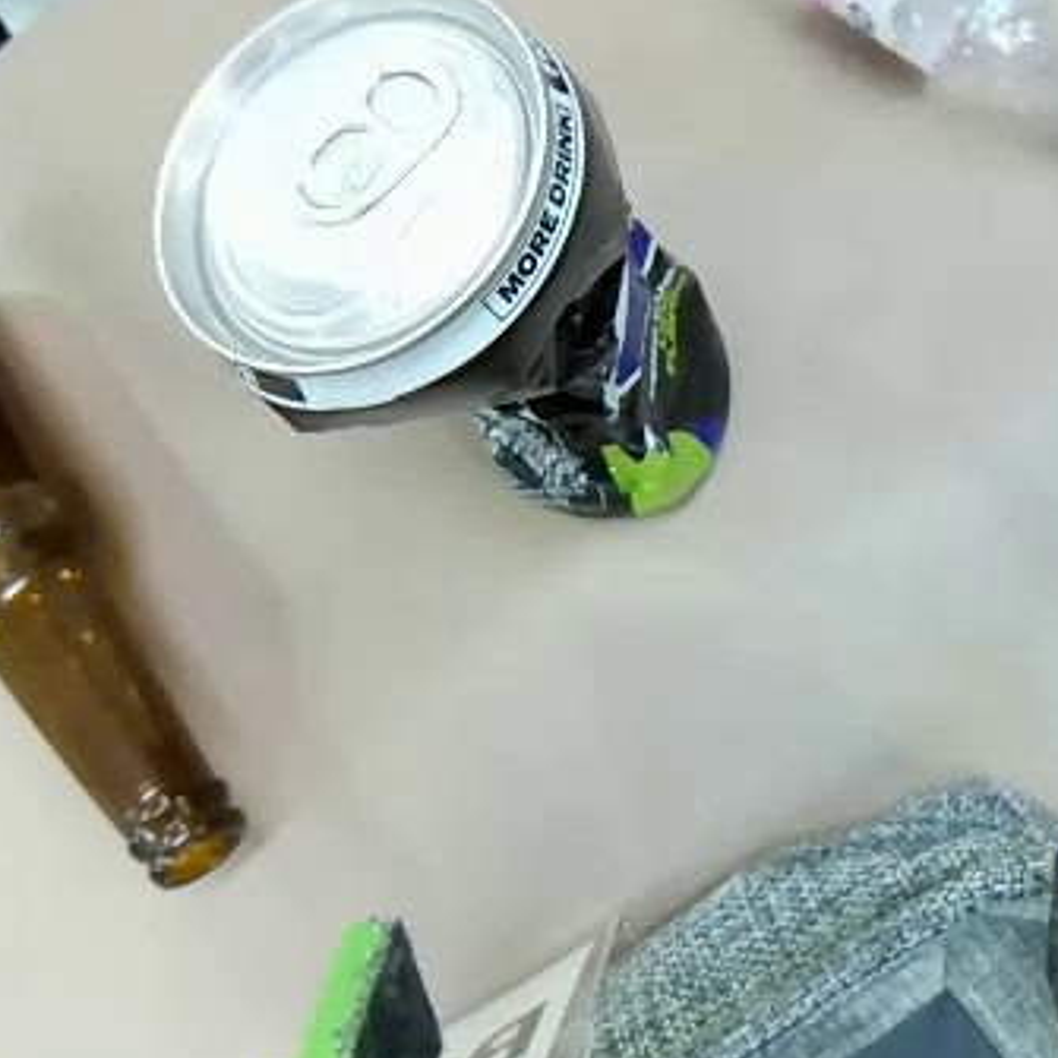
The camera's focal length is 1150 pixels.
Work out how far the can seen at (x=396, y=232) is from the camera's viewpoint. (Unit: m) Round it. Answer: 0.13 meters
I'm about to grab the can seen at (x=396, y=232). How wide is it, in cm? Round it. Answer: 5 centimeters
